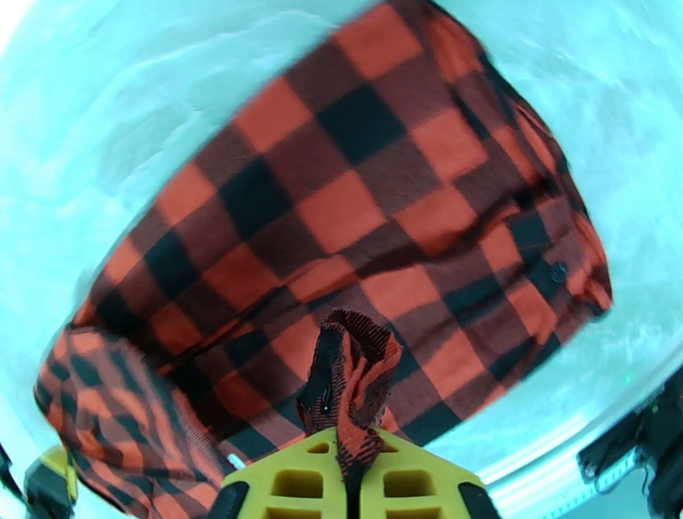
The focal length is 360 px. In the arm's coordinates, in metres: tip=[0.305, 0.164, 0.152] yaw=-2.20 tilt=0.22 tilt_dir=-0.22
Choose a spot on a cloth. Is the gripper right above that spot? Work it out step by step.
Cloth: pixel (388, 184)
Where the gripper would land: (375, 285)
Gap right in the picture ~ 0.007 m
Gap up in the picture ~ 0.058 m
Picture right, in the arm's axes = (cos(yaw), sin(yaw)) = (cos(-2.20), sin(-2.20)) = (-0.589, -0.808)
Picture up, in the arm's axes = (-sin(yaw), cos(yaw)) = (0.808, -0.589)
Move = gap right * picture right + gap up * picture up = 0.007 * (-0.589, -0.808) + 0.058 * (0.808, -0.589) = (0.043, -0.040) m
Target = tip + move = (0.305, 0.164) + (0.043, -0.040) = (0.348, 0.124) m
Length of the move = sqrt(0.043**2 + (-0.040)**2) = 0.059 m
Lined up (within 0.02 m)? 0.059 >= 0.02, so no
